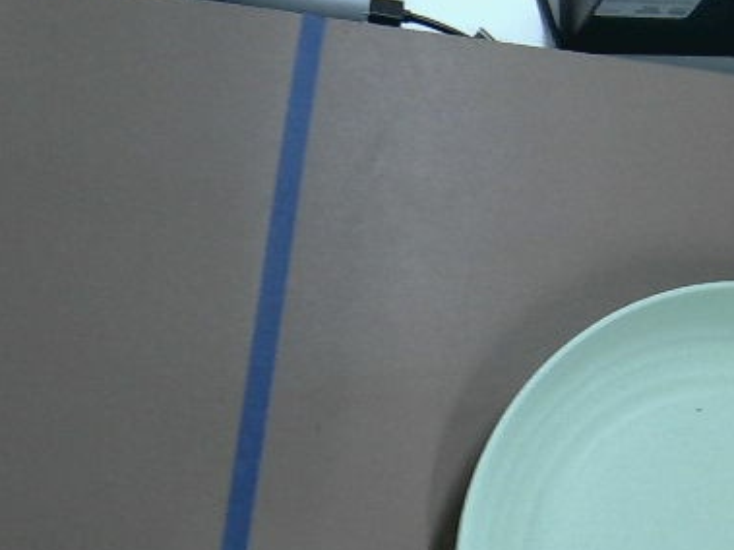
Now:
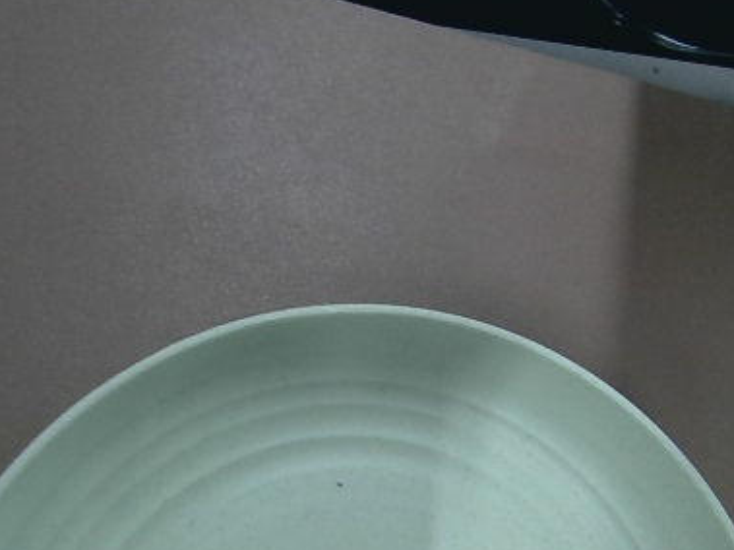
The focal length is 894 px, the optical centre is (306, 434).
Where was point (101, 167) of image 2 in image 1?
[511, 201]
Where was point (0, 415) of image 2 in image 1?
[465, 375]
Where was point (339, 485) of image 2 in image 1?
[697, 410]
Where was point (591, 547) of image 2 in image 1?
out of view
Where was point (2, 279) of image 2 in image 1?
[456, 284]
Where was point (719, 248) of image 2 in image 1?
out of view
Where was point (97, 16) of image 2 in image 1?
[496, 95]
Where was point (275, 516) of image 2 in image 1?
[655, 433]
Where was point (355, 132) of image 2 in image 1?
[680, 159]
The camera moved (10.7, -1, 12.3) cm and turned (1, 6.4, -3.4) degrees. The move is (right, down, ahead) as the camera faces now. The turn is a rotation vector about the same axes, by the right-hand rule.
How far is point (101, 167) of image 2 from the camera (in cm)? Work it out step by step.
Same point in image 1: (511, 201)
Lens distortion: small
Without the rotation = (511, 201) rotated by (-1, -6.4, 3.4) degrees = (420, 231)
Disparity in x = 420 - 101 = 319 px
Pixels from centre = 420 - 306 = 114 px
Depth = (focal length * move right - pixels from centre * move ahead) / disparity = (894 * 10.7 - 114 * 12.3) / 319 = (9565.8 - 1402.2) / 319 = 8163.6 / 319 = 25.6 cm
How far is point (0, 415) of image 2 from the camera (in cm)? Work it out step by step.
Same point in image 1: (465, 375)
Lens distortion: small
Without the rotation = (465, 375) rotated by (-1, -6.4, 3.4) degrees = (366, 398)
Disparity in x = 366 - 0 = 366 px
Pixels from centre = 366 - 306 = 60 px
Depth = (focal length * move right - pixels from centre * move ahead) / disparity = (894 * 10.7 - 60 * 12.3) / 366 = (9565.8 - 738) / 366 = 8827.8 / 366 = 24.1 cm
